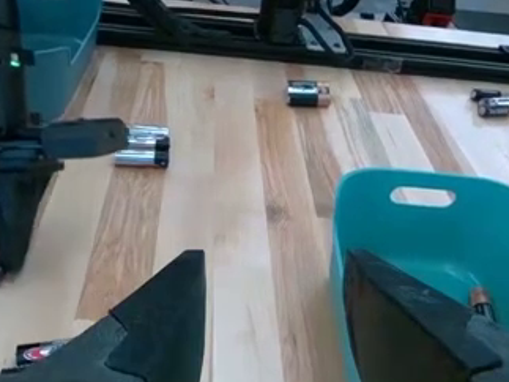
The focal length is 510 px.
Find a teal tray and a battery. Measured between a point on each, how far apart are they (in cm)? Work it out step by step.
Teal tray: at (487, 240), depth ~ 37.5 cm
Battery: at (308, 93), depth ~ 56.9 cm
Difference in the image plane ~ 17.4 cm
Depth difference = 56.9 - 37.5 = 19.4 cm
Distance = sqrt(difference in the image plane**2 + depth difference**2) = sqrt(17.4**2 + 19.4**2) = 26.1 cm
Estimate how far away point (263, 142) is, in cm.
51.0
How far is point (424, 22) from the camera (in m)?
2.410
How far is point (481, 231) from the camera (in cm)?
37.5
